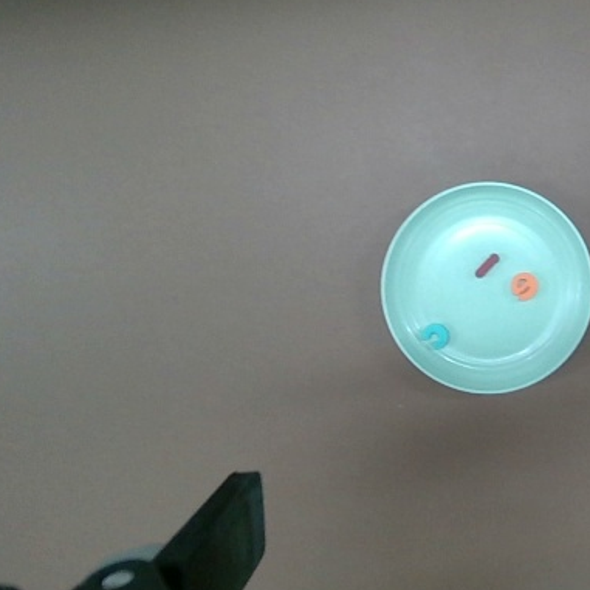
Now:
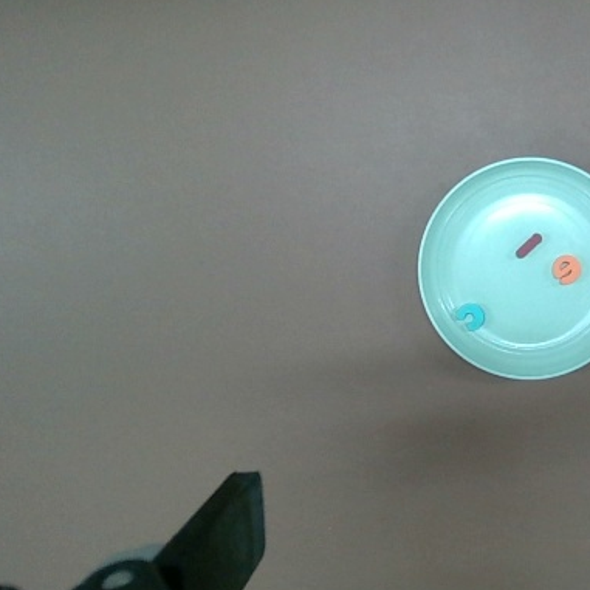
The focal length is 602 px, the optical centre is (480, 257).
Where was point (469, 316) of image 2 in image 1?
[434, 336]
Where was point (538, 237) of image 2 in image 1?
[495, 257]
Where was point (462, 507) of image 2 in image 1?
[438, 518]
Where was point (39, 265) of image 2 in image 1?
[18, 309]
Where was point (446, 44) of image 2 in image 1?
[398, 77]
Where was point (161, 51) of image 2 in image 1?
[126, 98]
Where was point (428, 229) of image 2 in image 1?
[389, 256]
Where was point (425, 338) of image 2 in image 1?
[393, 359]
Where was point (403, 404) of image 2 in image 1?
[376, 423]
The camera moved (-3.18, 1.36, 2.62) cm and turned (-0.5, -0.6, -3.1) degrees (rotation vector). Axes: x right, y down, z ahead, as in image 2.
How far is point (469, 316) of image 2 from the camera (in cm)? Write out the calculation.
Match in image 1: (434, 336)
Lens distortion: small
Corrected for the turn = (434, 336) rotated by (0.5, 0.6, 3.1) degrees = (436, 328)
Parallax in x = 436 - 469 = -33 px
Pixels from centre = 436 - 480 = -44 px
Depth = (focal length * move right - pixels from centre * move ahead) / parallax = (602 * (-3.18) - (-44) * 2.62) / (-33) = (-1914.36 - (-115.28)) / (-33) = -1799.08 / (-33) = 54.5 cm
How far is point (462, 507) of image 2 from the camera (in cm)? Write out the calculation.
Match in image 1: (438, 518)
Lens distortion: small
Corrected for the turn = (438, 518) rotated by (0.5, 0.6, 3.1) degrees = (431, 509)
Parallax in x = 431 - 462 = -31 px
Pixels from centre = 431 - 480 = -49 px
Depth = (focal length * move right - pixels from centre * move ahead) / parallax = (602 * (-3.18) - (-49) * 2.62) / (-31) = (-1914.36 - (-128.38)) / (-31) = -1785.98 / (-31) = 57.6 cm
